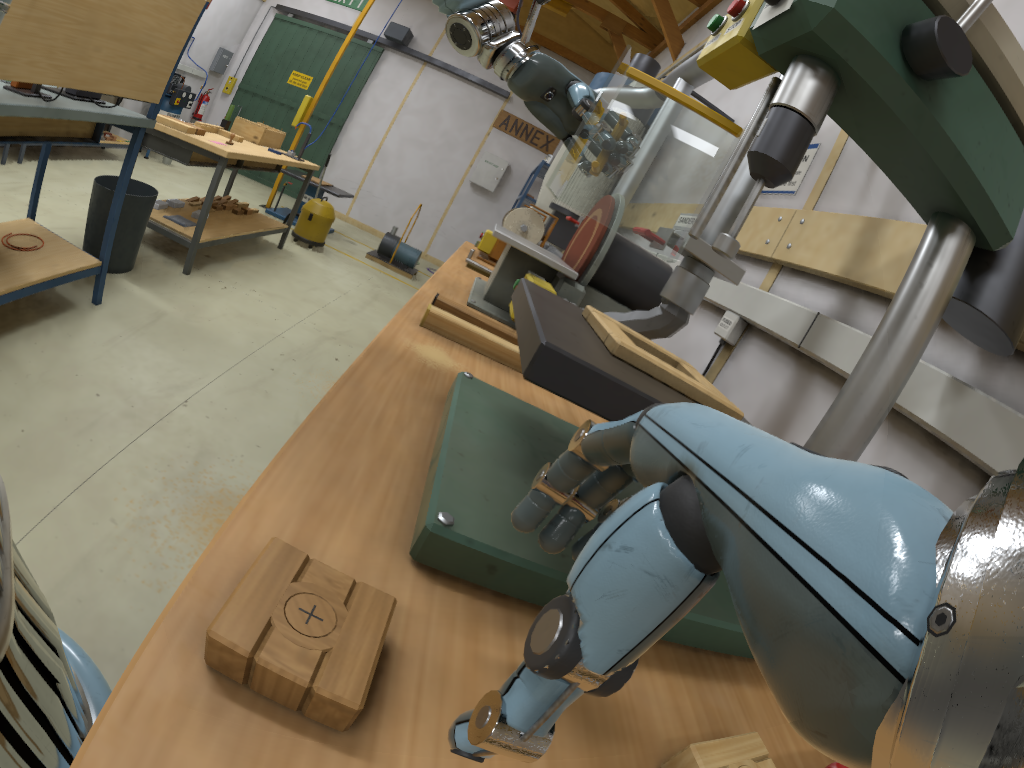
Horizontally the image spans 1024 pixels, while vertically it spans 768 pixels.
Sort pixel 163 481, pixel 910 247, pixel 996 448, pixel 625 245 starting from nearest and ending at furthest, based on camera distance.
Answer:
pixel 996 448 < pixel 910 247 < pixel 625 245 < pixel 163 481

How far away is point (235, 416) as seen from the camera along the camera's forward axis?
1.618 meters

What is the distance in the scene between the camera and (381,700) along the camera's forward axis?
187mm

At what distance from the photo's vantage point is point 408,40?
5175 mm

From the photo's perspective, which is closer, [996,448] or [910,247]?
[996,448]

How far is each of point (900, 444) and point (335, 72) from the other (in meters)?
7.113

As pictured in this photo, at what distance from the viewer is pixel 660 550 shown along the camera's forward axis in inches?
3.78

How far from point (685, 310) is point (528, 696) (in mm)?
728

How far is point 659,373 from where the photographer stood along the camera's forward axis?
0.326 m

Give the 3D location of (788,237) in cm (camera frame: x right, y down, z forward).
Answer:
(64.7, -34.3, 95.8)

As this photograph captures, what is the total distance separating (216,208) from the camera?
2.966 m

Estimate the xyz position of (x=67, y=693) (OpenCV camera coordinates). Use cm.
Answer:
(-54.3, 37.8, 31.3)

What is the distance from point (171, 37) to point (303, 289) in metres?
2.082

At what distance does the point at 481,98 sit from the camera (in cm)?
562.5

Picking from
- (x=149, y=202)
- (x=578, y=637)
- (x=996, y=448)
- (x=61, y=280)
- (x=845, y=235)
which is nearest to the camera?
(x=578, y=637)

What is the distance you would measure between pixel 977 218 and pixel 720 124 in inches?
11.76

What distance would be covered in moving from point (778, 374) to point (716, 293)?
0.370 metres

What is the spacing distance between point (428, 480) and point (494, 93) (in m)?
6.576

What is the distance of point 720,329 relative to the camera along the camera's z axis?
108.3 cm

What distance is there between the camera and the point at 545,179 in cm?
258.8

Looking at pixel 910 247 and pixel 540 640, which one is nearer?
pixel 540 640

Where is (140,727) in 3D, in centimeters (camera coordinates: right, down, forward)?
(-14.3, 13.2, 11.0)
